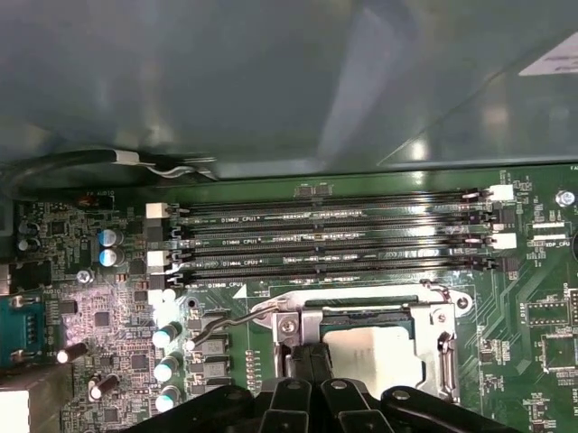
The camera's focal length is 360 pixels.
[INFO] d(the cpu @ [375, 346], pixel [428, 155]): 8.7 cm
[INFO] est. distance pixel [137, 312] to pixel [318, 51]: 15.1 cm
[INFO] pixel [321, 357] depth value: 14.4 cm
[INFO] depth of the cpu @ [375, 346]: 16.1 cm
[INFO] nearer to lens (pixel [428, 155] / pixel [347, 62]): pixel [347, 62]
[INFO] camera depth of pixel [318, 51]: 6.1 cm
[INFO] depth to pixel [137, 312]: 16.9 cm
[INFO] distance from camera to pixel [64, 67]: 6.4 cm
